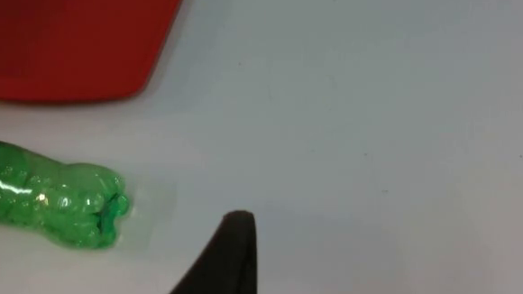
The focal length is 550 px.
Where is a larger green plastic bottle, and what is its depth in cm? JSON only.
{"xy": [73, 203], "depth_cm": 39.0}
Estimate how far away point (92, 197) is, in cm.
39.2
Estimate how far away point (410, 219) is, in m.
0.419
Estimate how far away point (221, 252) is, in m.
0.092
